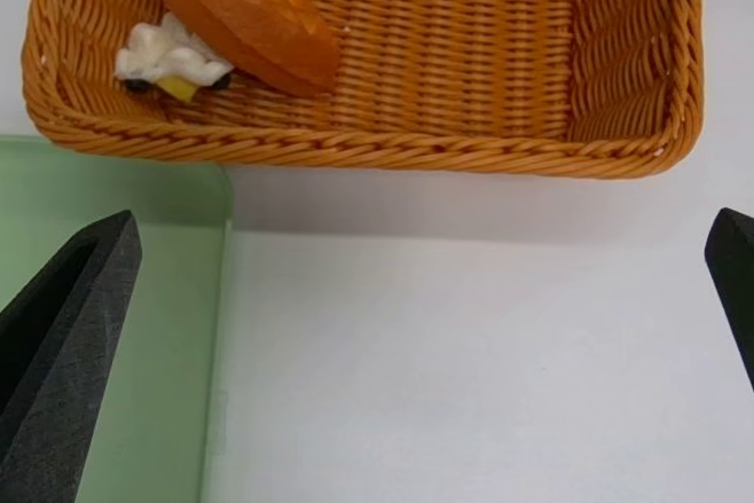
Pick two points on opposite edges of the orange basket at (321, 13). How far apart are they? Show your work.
Actual size ≈ 29.7 cm
Edges: (30, 13), (699, 13)
Size in the image = 699 - 30 = 669 px
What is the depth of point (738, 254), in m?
0.108
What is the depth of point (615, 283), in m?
0.389
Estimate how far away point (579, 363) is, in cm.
37.9
